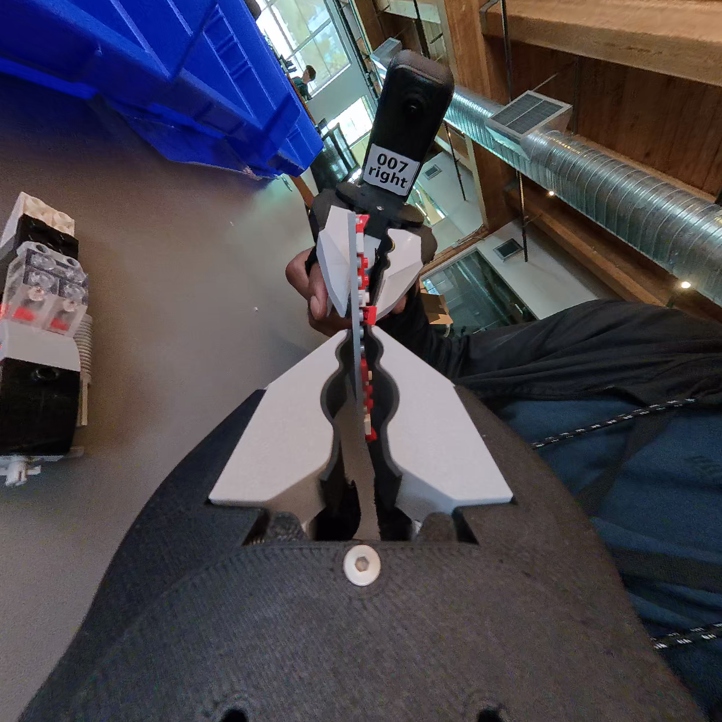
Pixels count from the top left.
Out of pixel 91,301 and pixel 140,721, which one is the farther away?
pixel 91,301
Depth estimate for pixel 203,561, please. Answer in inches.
2.1
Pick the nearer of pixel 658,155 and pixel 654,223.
pixel 654,223
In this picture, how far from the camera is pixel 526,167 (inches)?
122.3
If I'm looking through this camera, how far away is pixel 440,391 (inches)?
3.7
